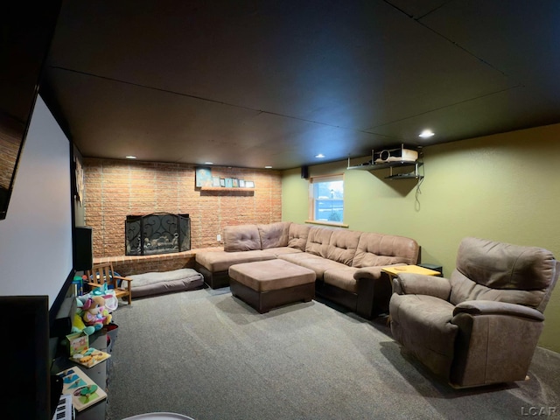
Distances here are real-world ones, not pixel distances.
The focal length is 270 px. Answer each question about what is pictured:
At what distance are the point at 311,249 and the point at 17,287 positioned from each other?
4.26m

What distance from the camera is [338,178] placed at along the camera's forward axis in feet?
16.8

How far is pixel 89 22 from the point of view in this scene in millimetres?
1077

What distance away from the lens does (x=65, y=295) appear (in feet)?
6.99

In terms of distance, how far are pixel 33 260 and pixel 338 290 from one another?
3127 mm

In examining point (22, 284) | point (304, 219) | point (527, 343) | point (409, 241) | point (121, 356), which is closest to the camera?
point (22, 284)

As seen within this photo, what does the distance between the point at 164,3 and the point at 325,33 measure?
639mm

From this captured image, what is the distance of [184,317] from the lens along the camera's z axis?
3307mm

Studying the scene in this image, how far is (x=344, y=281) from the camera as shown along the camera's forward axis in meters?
3.51

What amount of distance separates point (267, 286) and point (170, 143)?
216 cm

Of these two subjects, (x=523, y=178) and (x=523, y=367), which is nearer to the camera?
(x=523, y=367)

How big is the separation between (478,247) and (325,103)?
80.4 inches

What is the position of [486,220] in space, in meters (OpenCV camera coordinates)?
(2.26, 0.11, 3.00)

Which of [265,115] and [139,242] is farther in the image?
[139,242]

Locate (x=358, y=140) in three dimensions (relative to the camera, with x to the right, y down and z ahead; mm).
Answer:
(937, -833, 3287)

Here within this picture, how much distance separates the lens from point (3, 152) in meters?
0.76

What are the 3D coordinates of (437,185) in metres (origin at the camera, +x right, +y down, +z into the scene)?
(1.99, -0.30, 3.48)

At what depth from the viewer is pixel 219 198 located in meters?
5.65

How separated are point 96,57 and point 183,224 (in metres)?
4.13

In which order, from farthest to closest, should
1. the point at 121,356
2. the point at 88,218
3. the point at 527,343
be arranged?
the point at 88,218 → the point at 121,356 → the point at 527,343

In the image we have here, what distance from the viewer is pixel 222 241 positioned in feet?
18.7

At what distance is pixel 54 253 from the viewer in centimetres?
188

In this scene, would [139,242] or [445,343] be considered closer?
[445,343]
